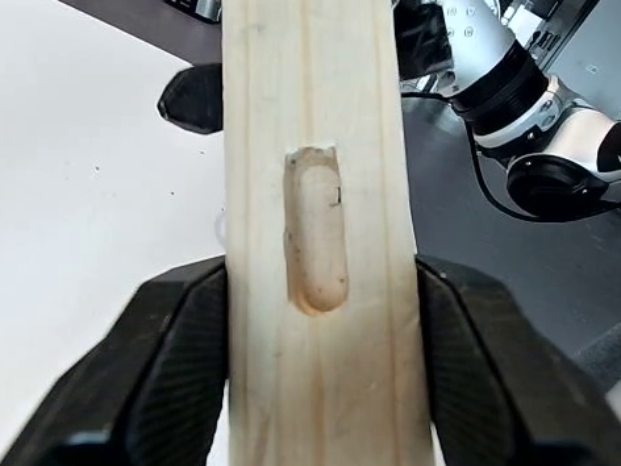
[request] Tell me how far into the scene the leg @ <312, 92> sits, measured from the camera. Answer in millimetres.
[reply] That's 93 mm.
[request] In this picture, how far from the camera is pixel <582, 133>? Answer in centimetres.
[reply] Somewhere near 28.5 cm.
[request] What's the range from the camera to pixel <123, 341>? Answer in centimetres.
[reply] Depth: 6.0 cm.
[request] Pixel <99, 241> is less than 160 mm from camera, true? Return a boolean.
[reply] false
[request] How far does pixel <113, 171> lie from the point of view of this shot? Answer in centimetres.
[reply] Looks like 32.3 cm.
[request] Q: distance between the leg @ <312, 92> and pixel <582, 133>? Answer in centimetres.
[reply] I'd say 27.7 cm.
